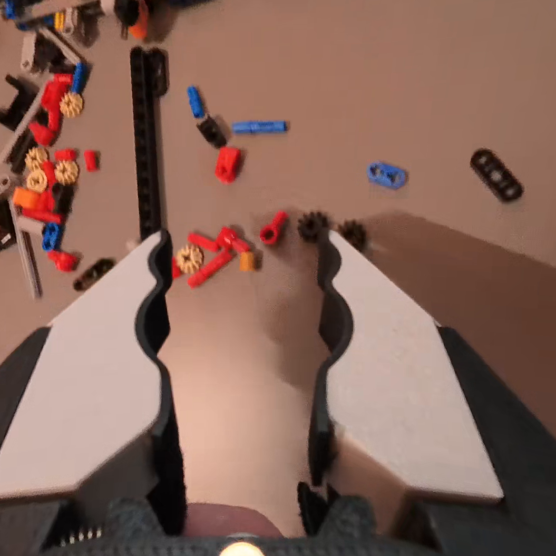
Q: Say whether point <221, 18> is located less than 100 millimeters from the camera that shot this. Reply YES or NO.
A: NO
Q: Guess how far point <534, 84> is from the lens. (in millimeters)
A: 171 millimeters
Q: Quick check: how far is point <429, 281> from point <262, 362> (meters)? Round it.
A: 0.08 meters
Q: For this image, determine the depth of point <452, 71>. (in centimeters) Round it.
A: 18 centimeters
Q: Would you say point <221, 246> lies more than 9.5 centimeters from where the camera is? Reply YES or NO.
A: YES
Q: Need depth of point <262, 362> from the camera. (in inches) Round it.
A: 7 inches
